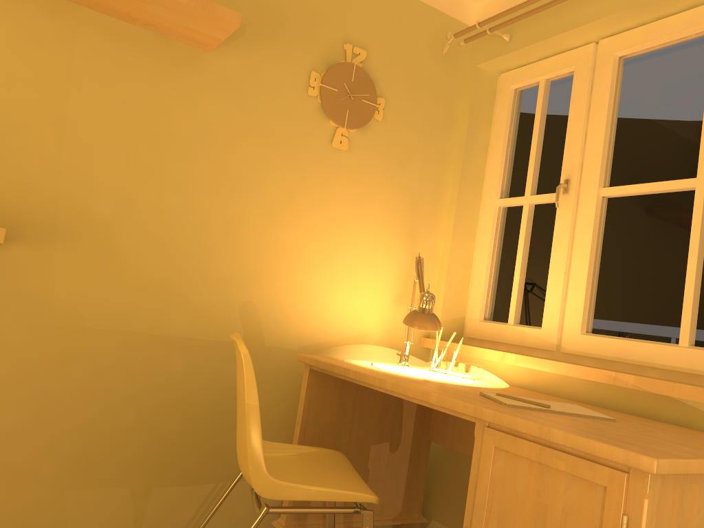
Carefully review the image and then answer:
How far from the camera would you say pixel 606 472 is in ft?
3.85

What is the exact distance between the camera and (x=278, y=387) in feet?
7.67

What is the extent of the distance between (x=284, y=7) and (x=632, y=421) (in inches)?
73.6

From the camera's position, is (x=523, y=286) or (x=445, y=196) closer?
(x=523, y=286)

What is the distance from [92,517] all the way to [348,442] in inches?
35.7

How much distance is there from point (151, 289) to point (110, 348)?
9.2 inches

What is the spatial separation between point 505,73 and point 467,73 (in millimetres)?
171

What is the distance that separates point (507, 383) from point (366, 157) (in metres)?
1.07

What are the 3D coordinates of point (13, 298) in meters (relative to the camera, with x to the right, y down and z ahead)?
(-1.03, 0.10, 1.86)

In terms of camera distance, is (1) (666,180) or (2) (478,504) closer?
(2) (478,504)

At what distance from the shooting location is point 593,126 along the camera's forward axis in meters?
2.34

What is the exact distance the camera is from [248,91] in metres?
2.26

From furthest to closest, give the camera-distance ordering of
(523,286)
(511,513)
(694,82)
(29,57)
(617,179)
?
(523,286) > (617,179) > (694,82) > (29,57) > (511,513)

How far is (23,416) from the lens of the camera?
1.88 m

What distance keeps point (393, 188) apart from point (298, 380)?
90 cm

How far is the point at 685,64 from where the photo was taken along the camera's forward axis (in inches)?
82.5

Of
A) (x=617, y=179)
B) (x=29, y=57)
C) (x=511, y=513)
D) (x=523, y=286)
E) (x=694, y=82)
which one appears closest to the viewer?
(x=511, y=513)

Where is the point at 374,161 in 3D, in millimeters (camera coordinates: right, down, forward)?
(94, -432, 2564)

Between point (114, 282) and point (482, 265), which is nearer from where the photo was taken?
point (114, 282)

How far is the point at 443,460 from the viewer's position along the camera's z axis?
2.53 meters

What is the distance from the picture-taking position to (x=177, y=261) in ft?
6.98

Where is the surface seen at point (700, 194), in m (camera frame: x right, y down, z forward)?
(1.12, -0.22, 1.96)

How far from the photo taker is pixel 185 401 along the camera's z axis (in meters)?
2.15
